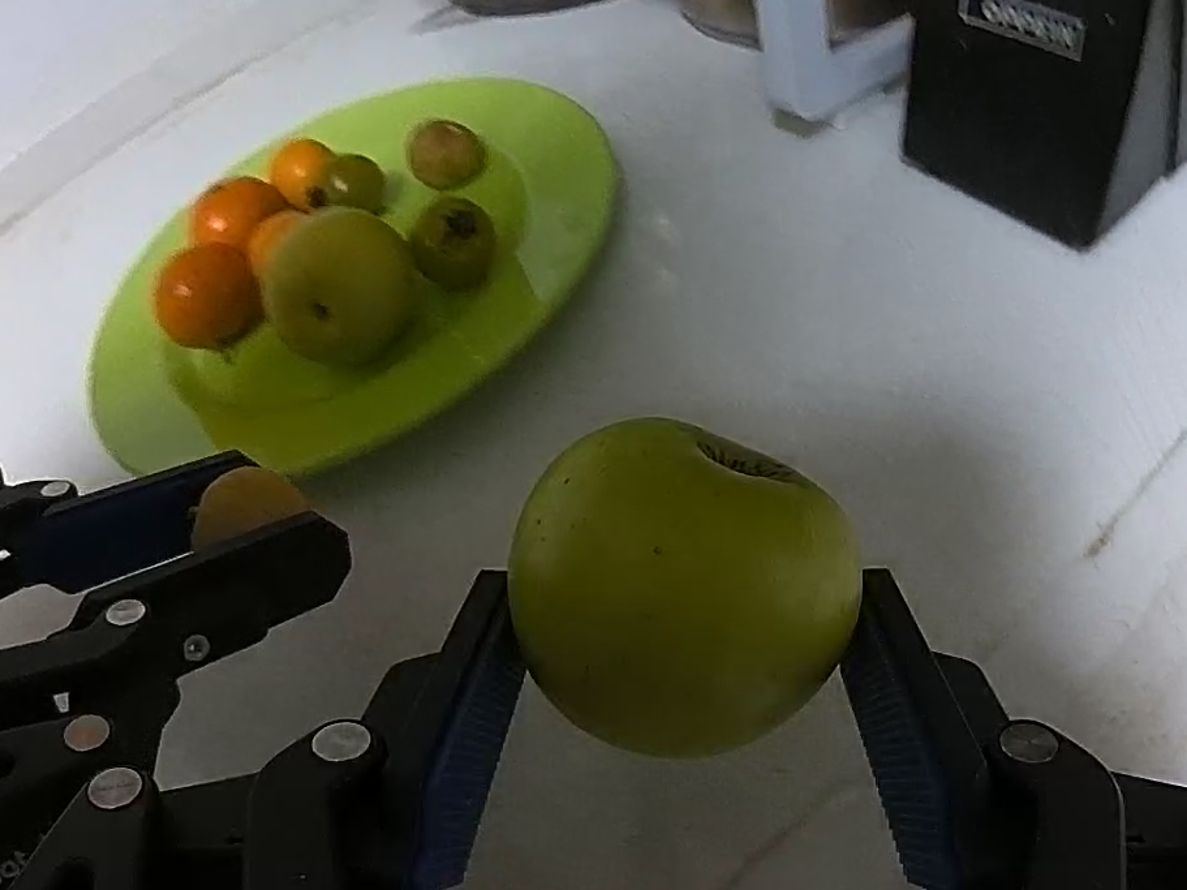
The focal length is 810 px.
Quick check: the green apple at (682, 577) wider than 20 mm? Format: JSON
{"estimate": true}
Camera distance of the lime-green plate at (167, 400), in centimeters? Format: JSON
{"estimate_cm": 24.5}
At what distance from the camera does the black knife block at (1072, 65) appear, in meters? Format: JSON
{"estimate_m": 0.203}
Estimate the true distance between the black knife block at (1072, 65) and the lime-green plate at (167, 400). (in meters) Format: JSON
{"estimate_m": 0.317}
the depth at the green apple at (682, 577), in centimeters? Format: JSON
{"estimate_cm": 9.6}
